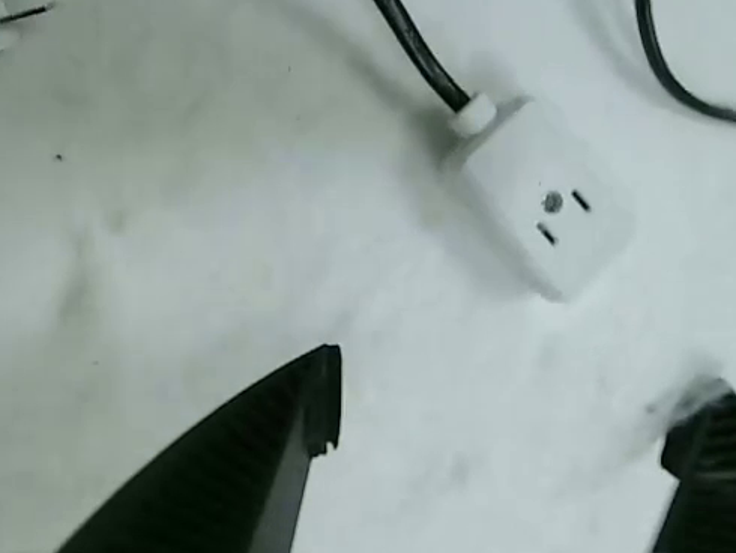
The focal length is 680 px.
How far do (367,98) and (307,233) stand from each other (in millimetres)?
39

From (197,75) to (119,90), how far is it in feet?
0.065

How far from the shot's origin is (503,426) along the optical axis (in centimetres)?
20.2

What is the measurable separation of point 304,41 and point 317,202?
4.1cm

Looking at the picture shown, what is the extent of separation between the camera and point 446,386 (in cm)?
19.7

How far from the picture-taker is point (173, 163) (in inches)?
6.93

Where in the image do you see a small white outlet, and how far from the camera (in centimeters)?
(548, 200), 17.3 centimeters

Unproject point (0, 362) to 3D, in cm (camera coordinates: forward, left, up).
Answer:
(17.6, 9.5, -2.2)

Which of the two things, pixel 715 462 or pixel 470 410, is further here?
pixel 470 410

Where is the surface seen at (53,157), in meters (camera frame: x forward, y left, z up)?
(0.171, 0.079, 0.030)

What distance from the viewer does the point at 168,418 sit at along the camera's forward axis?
18.5 centimetres

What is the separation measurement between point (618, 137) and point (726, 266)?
2.08 inches

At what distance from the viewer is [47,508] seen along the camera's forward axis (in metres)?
0.183

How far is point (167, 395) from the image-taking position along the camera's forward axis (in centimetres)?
18.5

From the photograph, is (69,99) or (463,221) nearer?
(69,99)

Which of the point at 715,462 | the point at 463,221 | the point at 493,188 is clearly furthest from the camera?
the point at 463,221

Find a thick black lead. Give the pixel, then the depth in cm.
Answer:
[395, 18], 16.6 cm

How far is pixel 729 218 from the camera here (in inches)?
8.01

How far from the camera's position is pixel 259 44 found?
0.575 feet
